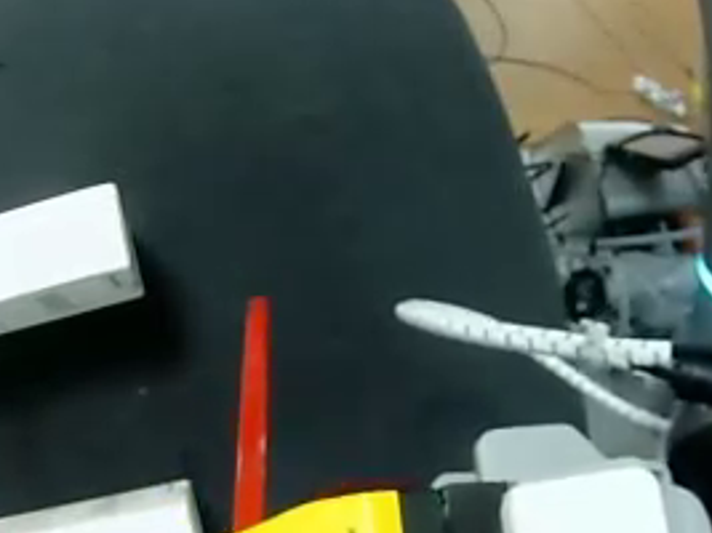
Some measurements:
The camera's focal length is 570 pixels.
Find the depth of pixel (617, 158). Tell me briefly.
Estimated at 121.8cm.
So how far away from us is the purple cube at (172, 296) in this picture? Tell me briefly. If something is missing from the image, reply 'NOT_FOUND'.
NOT_FOUND
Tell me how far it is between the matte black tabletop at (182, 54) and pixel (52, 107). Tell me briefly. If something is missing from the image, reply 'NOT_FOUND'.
Best guess: 13.3cm.
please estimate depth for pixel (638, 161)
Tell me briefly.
That's 116.3cm.
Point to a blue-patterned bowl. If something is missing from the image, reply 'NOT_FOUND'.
NOT_FOUND
